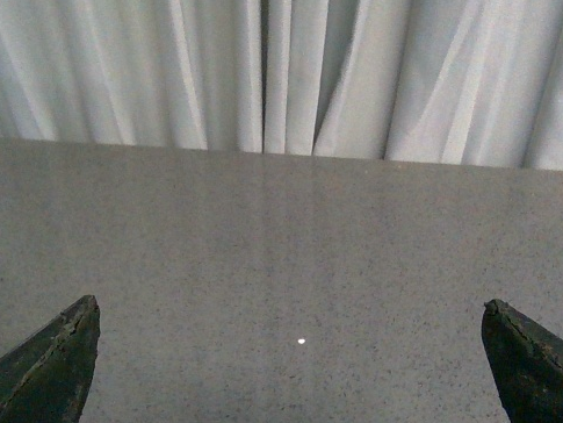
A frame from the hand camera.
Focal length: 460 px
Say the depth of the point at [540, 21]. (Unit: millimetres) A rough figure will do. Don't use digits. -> Five hundred forty-three millimetres
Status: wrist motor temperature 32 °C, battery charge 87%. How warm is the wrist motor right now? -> 32 °C
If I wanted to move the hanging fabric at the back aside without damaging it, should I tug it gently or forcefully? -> Gently
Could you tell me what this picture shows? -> A bare, grey speckled surface stretches out in front of a pale curtain, with two dark gripper fingers poking in at the lower corners.
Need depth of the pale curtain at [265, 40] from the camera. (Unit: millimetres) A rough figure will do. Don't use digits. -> Five hundred ninety-five millimetres
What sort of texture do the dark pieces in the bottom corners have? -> A fine woven-looking texture
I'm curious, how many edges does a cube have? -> A cube has twelve edges.
